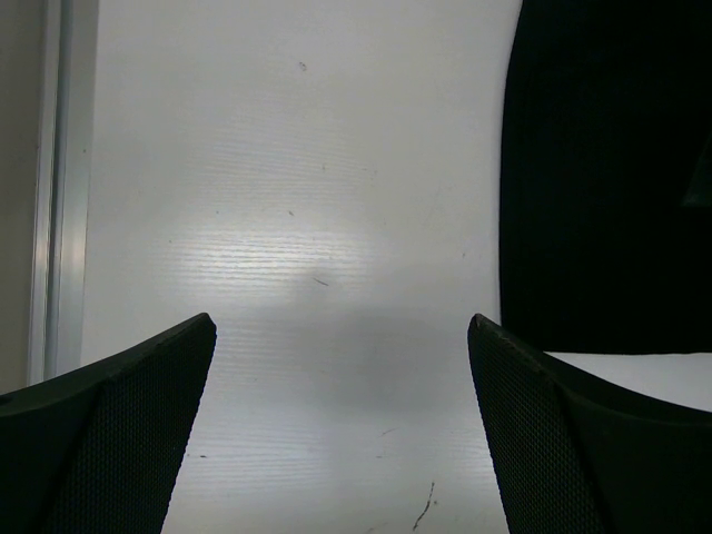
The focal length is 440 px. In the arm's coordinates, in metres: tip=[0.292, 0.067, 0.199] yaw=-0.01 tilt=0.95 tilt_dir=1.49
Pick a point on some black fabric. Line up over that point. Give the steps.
Black fabric: pixel (606, 211)
Spot straight below the gripper: (325, 307)
Error right in the image ≈ 0.230 m
Error up in the image ≈ 0.078 m
Image right, in the arm's axes = (cos(yaw), sin(yaw)) = (cos(-0.01), sin(-0.01)) = (1.000, -0.010)
Image up, in the arm's axes = (-sin(yaw), cos(yaw)) = (0.010, 1.000)
Move = error right · image right + error up · image up = 0.230 · (1.000, -0.010) + 0.078 · (0.010, 1.000) = (0.231, 0.076) m
New position = tip + move = (0.292, 0.067) + (0.231, 0.076) = (0.523, 0.143) m
Distance to move = √(0.231² + 0.076²) = 0.243 m
Already lined up (within 0.02 m)? 0.243 ≥ 0.02, so no
